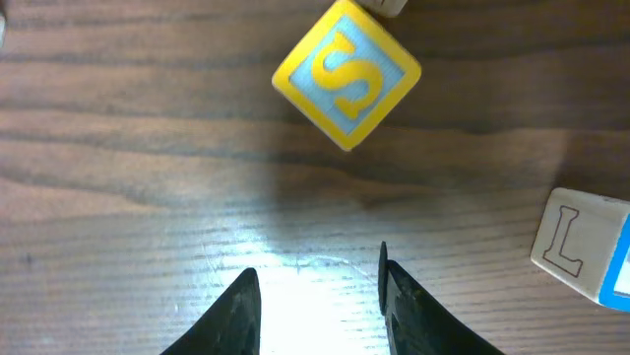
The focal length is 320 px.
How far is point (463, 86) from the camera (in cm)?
11.5
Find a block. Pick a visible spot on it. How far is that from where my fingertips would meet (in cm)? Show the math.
Where the fingertips would meet: at (311, 293), depth ≈ 9.5 cm
Block: at (346, 74), depth ≈ 8.7 cm
Forward = object depth − fingertip depth = 8.7 − 9.5 = -0.8 cm
Right of the fingertips ≈ 1.0 cm
Down from the fingertips ≈ -6.3 cm
Distance = √(forward² + right² + down²) = √((-0.8)² + 1.0² + (-6.3)²) = 6.4 cm
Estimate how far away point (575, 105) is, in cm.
11.5
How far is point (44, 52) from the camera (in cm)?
11.9
